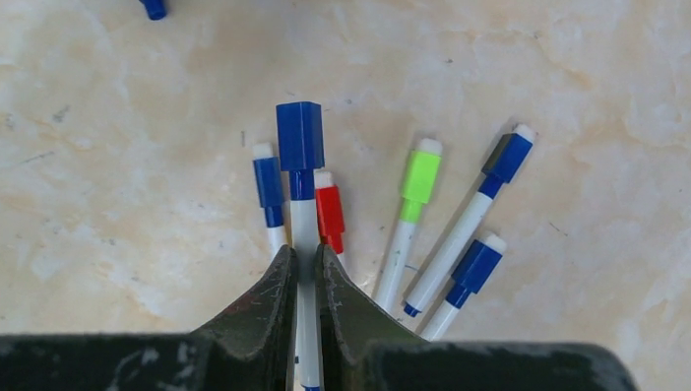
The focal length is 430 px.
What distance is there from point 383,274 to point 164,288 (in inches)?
4.40

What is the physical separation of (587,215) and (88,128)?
0.260m

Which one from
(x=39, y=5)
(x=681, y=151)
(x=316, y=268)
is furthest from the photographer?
(x=681, y=151)

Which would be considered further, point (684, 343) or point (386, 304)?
point (684, 343)

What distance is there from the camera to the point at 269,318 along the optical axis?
0.275ft

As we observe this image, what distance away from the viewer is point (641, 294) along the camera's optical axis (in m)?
0.236

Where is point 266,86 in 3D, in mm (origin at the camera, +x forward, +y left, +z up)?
(210, 40, 54)

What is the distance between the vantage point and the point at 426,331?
219 millimetres

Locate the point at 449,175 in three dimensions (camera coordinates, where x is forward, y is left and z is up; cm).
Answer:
(22.2, -5.3, 1.0)

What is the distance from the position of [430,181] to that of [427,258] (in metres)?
0.042

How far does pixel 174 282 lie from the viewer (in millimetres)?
212

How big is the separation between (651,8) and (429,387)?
268mm

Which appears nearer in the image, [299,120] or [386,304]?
[299,120]

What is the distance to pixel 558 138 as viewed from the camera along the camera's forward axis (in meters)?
0.226

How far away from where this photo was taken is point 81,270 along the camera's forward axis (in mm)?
207

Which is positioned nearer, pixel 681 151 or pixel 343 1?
pixel 343 1

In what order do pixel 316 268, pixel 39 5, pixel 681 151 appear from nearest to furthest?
pixel 316 268
pixel 39 5
pixel 681 151

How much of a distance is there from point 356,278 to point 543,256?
0.100 m

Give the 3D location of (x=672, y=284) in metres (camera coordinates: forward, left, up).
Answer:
(0.237, -0.176, -0.048)

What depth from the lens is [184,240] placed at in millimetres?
211

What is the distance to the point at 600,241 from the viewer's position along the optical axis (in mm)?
232

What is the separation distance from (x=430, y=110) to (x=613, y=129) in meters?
0.097

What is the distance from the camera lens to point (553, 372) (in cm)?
3.4
